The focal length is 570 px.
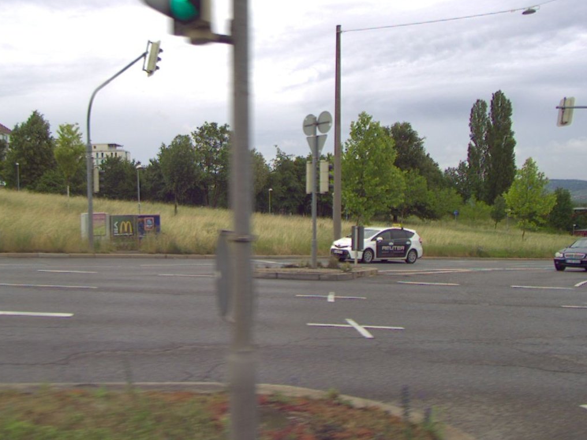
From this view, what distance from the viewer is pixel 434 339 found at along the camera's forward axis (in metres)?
7.91

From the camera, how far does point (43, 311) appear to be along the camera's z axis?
7442 mm

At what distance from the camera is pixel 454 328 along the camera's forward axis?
28.7 ft

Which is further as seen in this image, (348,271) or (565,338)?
(348,271)

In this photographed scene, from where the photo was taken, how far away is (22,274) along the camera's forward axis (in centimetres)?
1146

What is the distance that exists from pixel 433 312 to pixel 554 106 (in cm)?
1643

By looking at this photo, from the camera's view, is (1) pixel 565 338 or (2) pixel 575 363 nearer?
(2) pixel 575 363

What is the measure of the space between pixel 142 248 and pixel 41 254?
4256 millimetres

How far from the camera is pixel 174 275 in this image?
13.2 m

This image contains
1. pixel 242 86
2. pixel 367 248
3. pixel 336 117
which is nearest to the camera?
pixel 242 86

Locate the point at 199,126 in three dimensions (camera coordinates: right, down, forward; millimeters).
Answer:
(-12473, -11970, 74924)

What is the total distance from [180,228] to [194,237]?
2.51 meters

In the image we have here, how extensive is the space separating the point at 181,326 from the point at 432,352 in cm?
308

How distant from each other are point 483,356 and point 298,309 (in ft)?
10.4

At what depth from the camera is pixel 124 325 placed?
7.23 metres

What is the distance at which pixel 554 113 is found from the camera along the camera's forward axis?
23.7 m

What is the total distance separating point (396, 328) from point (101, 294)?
4886 millimetres

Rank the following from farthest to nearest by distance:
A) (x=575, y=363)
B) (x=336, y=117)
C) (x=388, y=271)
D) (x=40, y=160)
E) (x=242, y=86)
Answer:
(x=40, y=160), (x=336, y=117), (x=388, y=271), (x=575, y=363), (x=242, y=86)

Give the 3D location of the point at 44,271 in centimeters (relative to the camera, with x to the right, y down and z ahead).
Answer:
(-568, 113, 1223)

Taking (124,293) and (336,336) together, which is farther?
(124,293)

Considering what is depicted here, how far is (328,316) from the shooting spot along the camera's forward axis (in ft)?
29.5

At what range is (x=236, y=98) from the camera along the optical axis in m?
2.85

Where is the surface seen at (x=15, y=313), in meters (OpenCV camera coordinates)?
(-3.83, 1.24, 7.32)
